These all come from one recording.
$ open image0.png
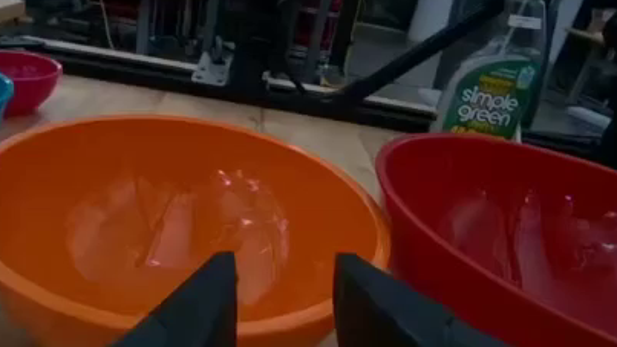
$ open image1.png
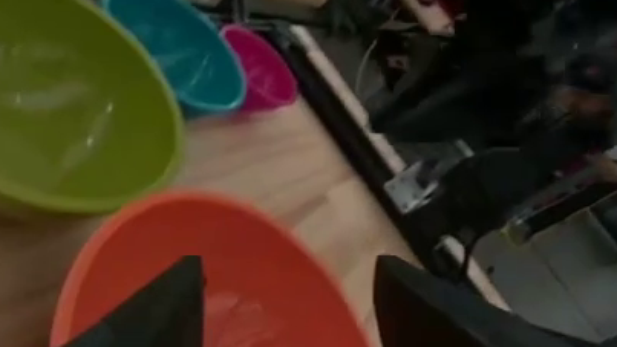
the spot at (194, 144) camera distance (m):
0.48
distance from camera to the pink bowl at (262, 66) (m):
0.60
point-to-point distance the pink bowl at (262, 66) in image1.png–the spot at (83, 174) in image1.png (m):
0.32
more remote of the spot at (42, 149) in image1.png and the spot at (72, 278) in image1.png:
spot at (42, 149) in image1.png
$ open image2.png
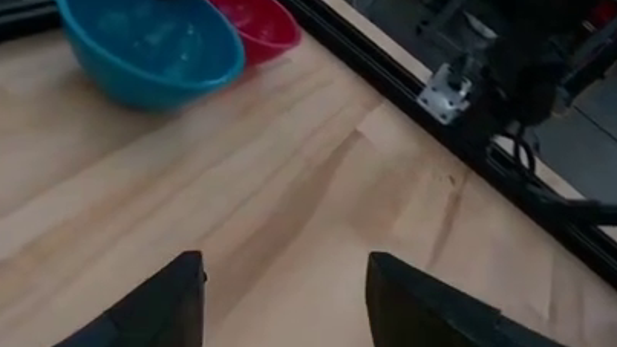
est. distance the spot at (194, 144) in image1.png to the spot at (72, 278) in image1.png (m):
0.29
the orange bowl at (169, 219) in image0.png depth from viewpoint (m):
0.34
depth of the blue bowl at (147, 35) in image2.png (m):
0.44
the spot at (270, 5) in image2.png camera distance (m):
0.56
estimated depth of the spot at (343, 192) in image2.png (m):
0.49
